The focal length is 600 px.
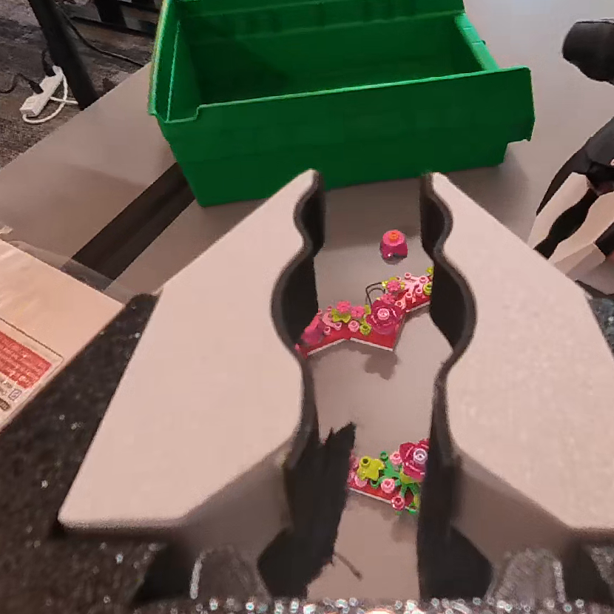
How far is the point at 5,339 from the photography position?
0.440 meters

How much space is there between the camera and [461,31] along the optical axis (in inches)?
21.79

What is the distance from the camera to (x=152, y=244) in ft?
1.591

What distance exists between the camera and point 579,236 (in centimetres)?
36.3

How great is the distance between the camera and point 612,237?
13.56 inches

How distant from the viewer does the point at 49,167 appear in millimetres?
564

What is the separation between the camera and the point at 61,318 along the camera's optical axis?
17.51 inches

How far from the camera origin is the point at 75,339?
43.2cm

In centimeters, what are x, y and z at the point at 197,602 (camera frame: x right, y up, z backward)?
(-0.9, -2.6, -5.9)

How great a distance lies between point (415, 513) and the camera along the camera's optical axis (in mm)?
333
